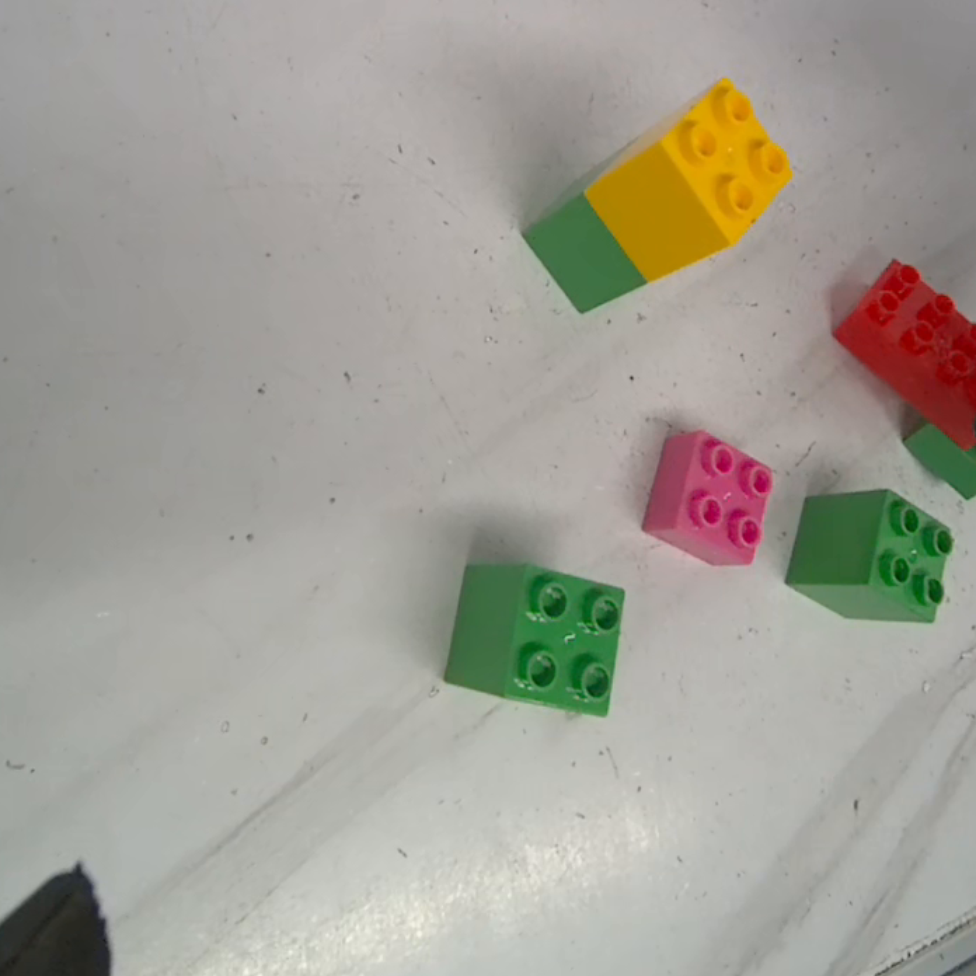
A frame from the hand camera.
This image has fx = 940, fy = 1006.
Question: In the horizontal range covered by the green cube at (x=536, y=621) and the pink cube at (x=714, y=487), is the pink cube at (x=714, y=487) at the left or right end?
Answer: right

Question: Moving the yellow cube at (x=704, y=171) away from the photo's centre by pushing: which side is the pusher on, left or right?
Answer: left

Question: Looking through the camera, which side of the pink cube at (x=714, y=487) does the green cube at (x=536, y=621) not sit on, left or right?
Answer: right

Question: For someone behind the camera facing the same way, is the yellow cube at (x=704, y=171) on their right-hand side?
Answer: yes

